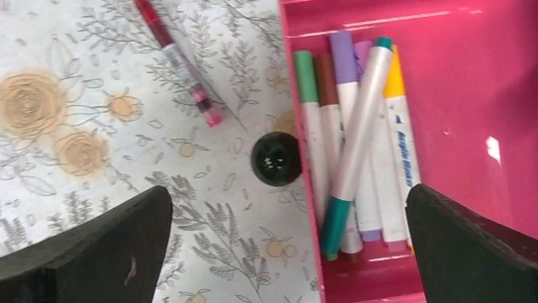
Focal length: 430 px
Suppose two copies of the yellow cap at <396, 89> slid sideways at the same speed in opposite directions. Which way, right or left, is the one that exits the photo last going?
A. left B. right
A.
When the yellow cap at <396, 89> is dragged toward the photo's centre, which side of it leads, left or right?
A. right B. left
B.
